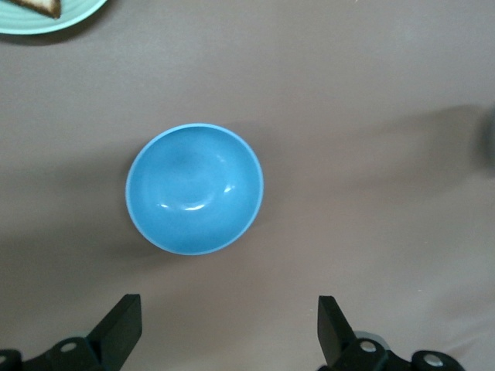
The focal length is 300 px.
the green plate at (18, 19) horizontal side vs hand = left
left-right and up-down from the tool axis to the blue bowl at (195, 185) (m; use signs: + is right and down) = (-0.05, -0.05)
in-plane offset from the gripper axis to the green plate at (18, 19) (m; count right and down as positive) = (-0.18, -0.19)
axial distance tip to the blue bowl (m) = 0.18
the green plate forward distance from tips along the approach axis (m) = 0.10
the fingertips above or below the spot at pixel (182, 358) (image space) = above
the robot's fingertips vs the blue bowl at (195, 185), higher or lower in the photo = lower
